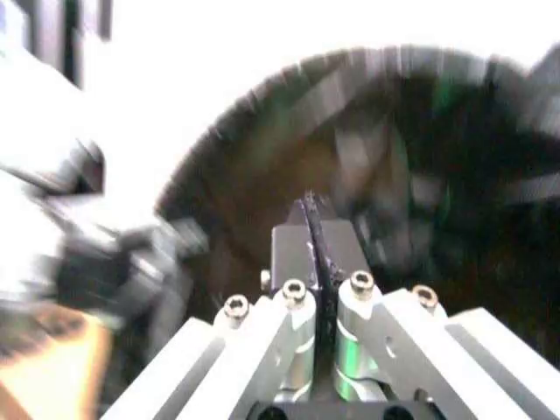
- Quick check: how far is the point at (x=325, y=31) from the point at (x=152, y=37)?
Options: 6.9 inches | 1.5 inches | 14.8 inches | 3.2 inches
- 14.8 inches
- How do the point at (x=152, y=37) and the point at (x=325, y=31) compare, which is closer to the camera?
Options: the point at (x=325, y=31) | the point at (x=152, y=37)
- the point at (x=325, y=31)
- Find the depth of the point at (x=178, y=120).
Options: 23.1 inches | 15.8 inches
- 23.1 inches
